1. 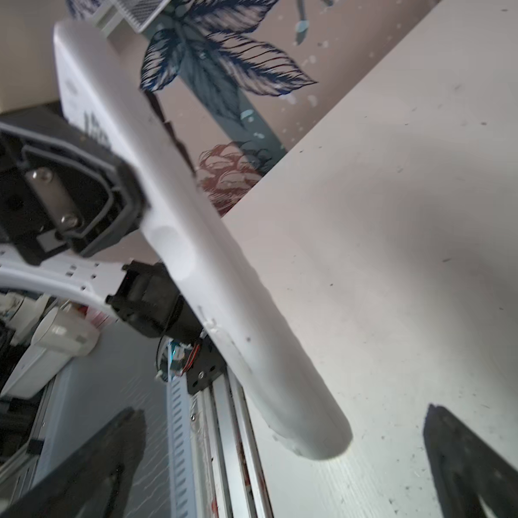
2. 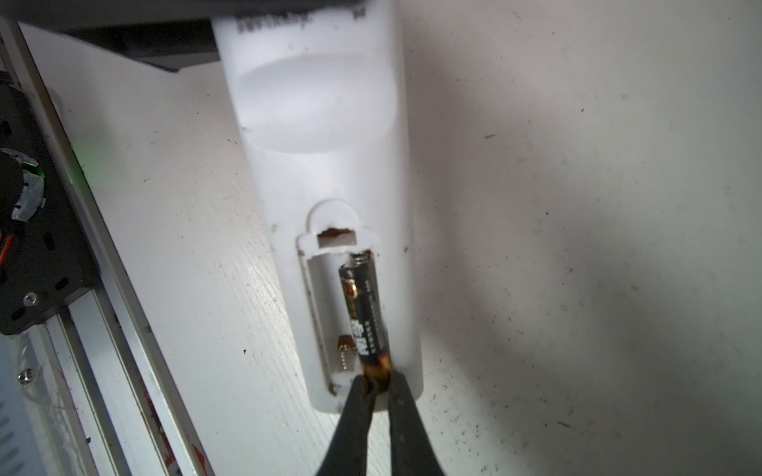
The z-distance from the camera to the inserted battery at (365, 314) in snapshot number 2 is 3 inches.
